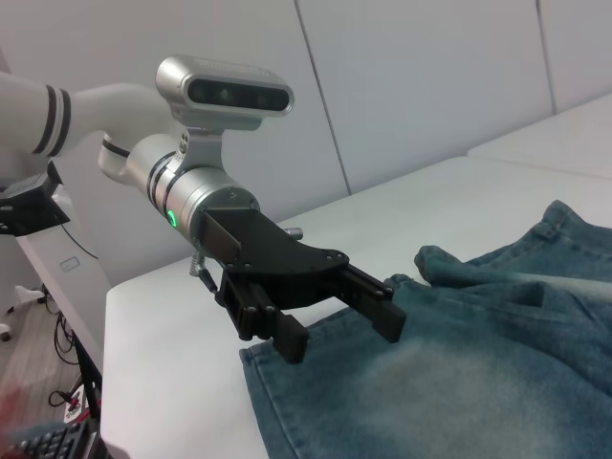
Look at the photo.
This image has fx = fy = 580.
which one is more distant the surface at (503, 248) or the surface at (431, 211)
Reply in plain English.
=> Ranking the surface at (503, 248) and the surface at (431, 211) by depth, the farther comes out as the surface at (431, 211).
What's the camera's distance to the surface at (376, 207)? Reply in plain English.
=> In this image, the depth of the surface at (376, 207) is roughly 84.4 cm.
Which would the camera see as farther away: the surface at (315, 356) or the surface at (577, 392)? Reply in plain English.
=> Measured from the camera, the farther of the surface at (315, 356) and the surface at (577, 392) is the surface at (315, 356).
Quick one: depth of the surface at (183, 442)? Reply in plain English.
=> Measured from the camera, the surface at (183, 442) is 44.2 cm away.
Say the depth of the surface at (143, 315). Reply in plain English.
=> Along the camera's viewing axis, the surface at (143, 315) is 71.8 cm out.
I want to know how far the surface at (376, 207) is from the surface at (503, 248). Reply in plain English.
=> The Euclidean distance from the surface at (376, 207) to the surface at (503, 248) measures 29.0 cm.
